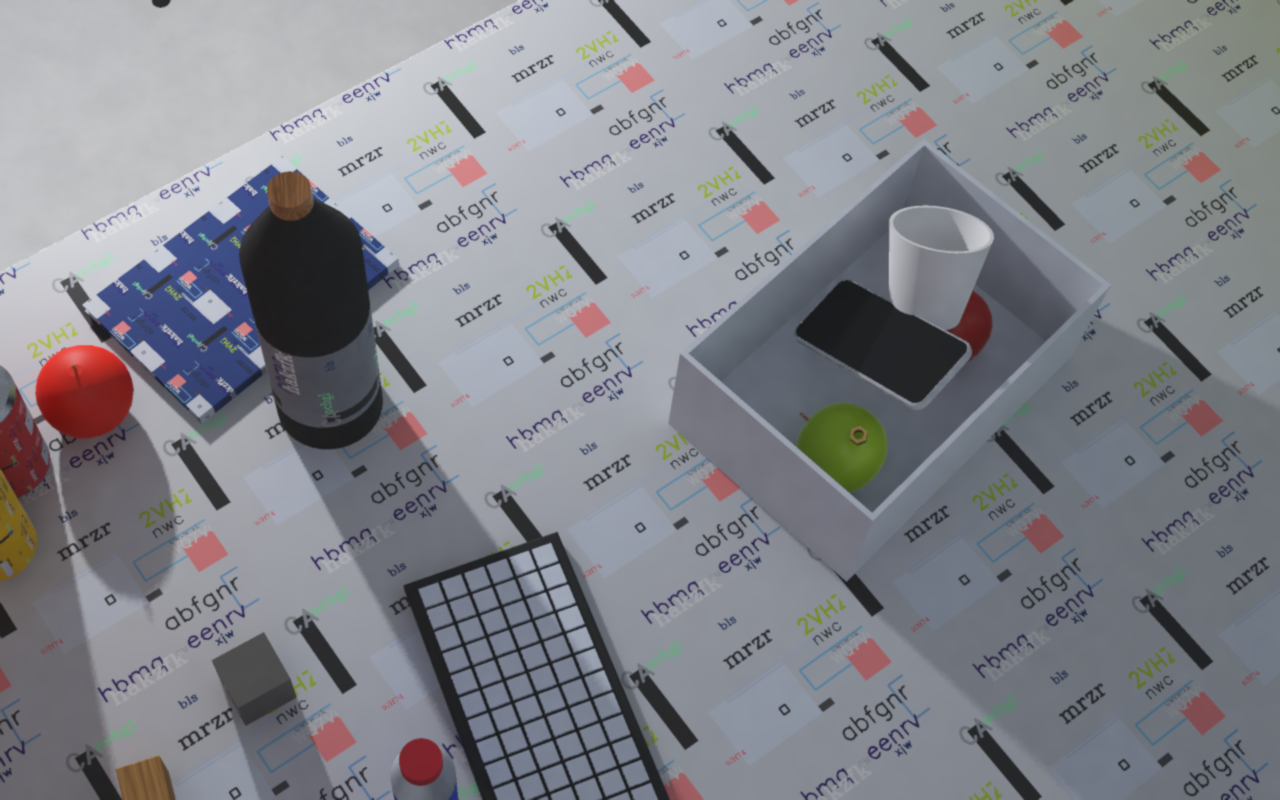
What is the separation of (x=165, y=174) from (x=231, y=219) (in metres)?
1.068

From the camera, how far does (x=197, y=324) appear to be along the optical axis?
150.7cm

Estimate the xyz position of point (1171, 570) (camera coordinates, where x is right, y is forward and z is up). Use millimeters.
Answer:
(437, 1469, -140)

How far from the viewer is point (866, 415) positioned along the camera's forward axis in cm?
143.8

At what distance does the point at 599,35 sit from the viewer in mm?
1693

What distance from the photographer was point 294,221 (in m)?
1.227

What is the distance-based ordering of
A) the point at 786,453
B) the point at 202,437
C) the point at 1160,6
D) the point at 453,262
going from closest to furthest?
1. the point at 786,453
2. the point at 202,437
3. the point at 453,262
4. the point at 1160,6

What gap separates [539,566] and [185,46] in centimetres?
153.9

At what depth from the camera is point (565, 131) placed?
163.8 cm

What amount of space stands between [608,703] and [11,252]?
1.471 m

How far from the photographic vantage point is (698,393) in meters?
1.421

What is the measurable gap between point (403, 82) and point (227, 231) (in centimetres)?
22.6

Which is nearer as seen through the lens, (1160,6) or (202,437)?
(202,437)

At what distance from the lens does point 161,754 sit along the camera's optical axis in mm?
1345

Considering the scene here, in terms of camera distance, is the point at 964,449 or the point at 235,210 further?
the point at 235,210

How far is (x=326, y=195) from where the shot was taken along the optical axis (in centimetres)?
157.6

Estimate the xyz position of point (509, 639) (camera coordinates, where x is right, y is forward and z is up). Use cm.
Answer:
(-10.1, 138.7, -18.6)
